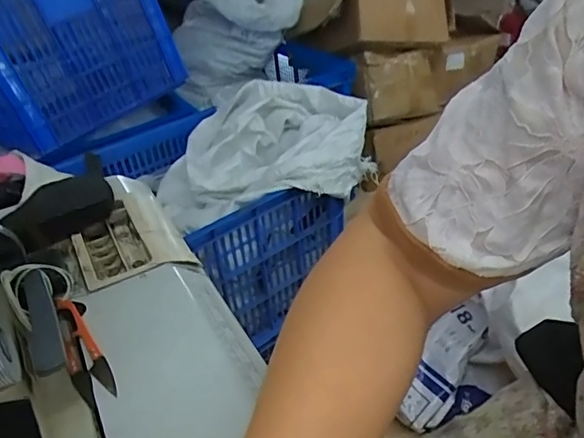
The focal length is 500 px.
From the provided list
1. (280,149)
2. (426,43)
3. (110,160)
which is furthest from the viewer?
(426,43)

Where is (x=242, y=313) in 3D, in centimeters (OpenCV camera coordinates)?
(-8.7, 16.6, 88.7)

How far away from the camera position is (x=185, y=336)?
394mm

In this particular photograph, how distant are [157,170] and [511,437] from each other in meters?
0.841

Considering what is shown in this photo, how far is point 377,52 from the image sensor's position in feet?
4.982

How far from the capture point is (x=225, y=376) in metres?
0.361

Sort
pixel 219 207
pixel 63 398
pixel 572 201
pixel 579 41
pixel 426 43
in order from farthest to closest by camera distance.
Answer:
pixel 426 43 → pixel 219 207 → pixel 63 398 → pixel 572 201 → pixel 579 41

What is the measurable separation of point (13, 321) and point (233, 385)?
174 mm

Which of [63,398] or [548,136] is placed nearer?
[548,136]

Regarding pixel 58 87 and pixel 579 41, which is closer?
pixel 579 41

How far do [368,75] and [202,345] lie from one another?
1335 mm

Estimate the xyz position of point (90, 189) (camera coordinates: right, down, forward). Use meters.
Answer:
(-0.216, -0.031, 0.539)

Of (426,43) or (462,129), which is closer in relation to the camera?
(462,129)

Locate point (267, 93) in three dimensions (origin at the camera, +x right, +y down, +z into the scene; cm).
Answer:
(-4.8, -24.1, 96.8)

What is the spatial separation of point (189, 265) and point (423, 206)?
266 mm

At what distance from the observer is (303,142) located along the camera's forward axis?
87.0cm

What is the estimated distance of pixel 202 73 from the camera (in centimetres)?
162.0

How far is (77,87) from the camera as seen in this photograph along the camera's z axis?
1.151m

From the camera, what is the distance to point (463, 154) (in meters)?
0.270

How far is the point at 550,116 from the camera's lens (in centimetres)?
22.7

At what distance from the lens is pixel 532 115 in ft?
0.764

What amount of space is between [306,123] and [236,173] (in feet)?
0.537

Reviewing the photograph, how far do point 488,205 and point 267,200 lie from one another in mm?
551
